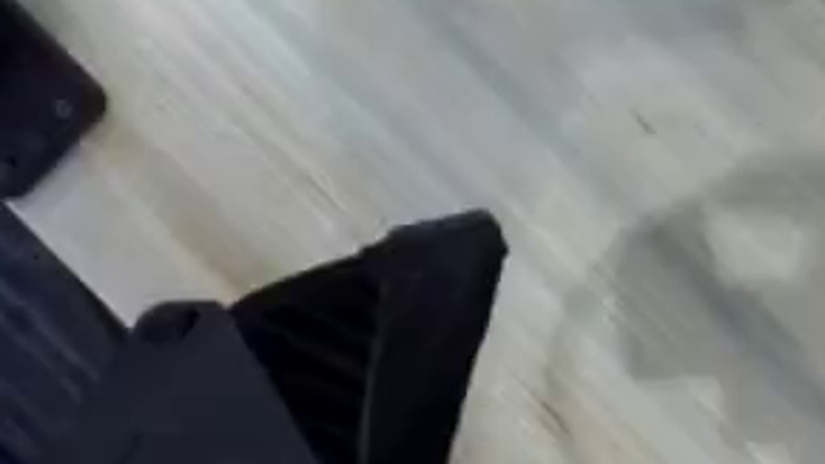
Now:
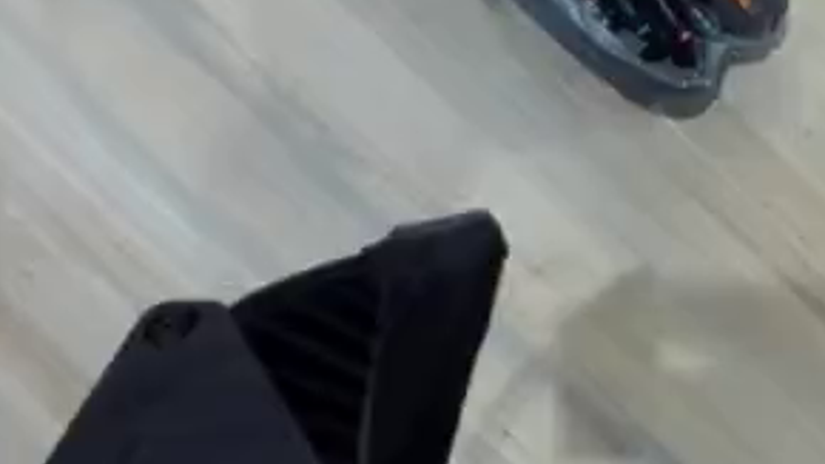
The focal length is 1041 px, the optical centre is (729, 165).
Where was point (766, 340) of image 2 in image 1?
out of view
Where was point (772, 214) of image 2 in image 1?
out of view
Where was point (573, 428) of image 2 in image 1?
[680, 288]
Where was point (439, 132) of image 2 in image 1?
out of view
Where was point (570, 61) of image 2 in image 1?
out of view
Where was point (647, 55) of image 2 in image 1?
out of view
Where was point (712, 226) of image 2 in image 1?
out of view
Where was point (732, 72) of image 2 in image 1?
out of view
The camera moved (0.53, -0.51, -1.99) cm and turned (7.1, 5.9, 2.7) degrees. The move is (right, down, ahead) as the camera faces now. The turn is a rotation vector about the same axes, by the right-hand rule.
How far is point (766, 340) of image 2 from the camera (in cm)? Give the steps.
In image 1: out of view, so can't triangulate
Depth ~ 49.1 cm
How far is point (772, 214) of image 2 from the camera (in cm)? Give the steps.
In image 1: out of view, so can't triangulate
Depth ~ 49.6 cm
